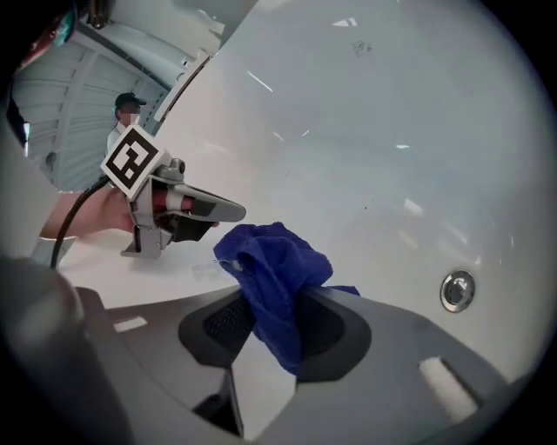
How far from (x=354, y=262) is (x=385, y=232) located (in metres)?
0.087

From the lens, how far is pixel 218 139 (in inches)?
19.36

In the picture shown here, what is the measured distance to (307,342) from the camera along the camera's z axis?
0.237ft

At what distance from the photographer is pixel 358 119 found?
0.260 meters

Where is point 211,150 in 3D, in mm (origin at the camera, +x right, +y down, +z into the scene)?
(-292, -307, 497)

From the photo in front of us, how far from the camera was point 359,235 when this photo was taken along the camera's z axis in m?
0.255

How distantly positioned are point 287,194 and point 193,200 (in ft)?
1.139

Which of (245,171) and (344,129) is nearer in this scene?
(344,129)

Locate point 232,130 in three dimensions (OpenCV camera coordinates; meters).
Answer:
(-0.200, -0.394, 0.489)

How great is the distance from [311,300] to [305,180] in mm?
394

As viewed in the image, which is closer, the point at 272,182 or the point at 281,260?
the point at 281,260

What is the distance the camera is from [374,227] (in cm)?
23.9

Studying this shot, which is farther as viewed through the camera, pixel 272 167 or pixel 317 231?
pixel 272 167

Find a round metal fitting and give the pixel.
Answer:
(458, 288)

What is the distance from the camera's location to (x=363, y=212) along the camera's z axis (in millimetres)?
264

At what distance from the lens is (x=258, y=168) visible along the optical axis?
0.567 m

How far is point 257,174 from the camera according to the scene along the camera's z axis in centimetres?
56.7

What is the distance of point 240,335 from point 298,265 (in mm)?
66
